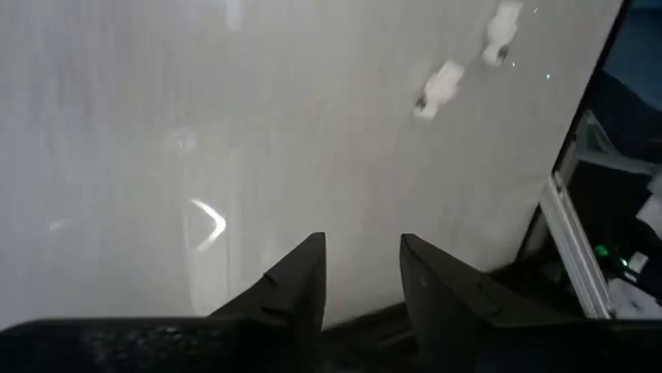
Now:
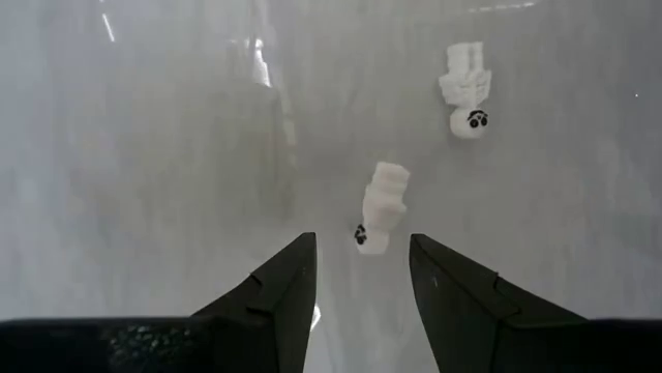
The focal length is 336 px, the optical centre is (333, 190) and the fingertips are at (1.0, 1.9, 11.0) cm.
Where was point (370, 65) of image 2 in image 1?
out of view
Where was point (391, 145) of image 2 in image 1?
[448, 53]
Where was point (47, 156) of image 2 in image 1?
out of view
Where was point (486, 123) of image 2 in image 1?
[507, 54]
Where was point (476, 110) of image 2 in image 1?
[503, 46]
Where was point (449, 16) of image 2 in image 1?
out of view
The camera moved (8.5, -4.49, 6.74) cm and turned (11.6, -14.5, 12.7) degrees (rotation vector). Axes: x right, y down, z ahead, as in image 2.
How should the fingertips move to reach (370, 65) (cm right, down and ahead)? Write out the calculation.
Same point in image 1: out of view, so can't triangulate
Depth ≈ 12.0 cm
Right of the camera = (x - centre x) × depth / focal length = (370 - 333) × 12.0 / 336 = 1.3 cm
Down from the camera = (y - centre y) × depth / focal length = (65 - 190) × 12.0 / 336 = -4.5 cm
From the fingertips = (right, down, depth) - fingertips = (1.3, -4.5, 12.0) - (1.0, 1.9, 11.0) = (0.3, -6.4, 1.0) cm
Between the fingers? no
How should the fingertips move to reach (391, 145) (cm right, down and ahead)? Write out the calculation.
Same point in image 1: (448, 53)
Lens distortion: small
Without the rotation = (448, 53) rotated by (-11.6, 14.5, -12.7) degrees = (512, 84)
Parallax in x = 512 - 391 = 121 px
Pixels from centre = 512 - 333 = 179 px
Depth = (focal length × move right - pixels from centre × move ahead) / parallax = (336 × 8.5 - 179 × 6.74) / 121 = (2856 - 1206.46) / 121 = 1649.54 / 121 = 13.6 cm
Right of the camera = (x - centre x) × depth / focal length = (391 - 333) × 13.6 / 336 = 2.3 cm
Down from the camera = (y - centre y) × depth / focal length = (145 - 190) × 13.6 / 336 = -1.8 cm
From the fingertips = (right, down, depth) - fingertips = (2.3, -1.8, 13.6) - (1.0, 1.9, 11.0) = (1.3, -3.7, 2.6) cm
Between the fingers? no
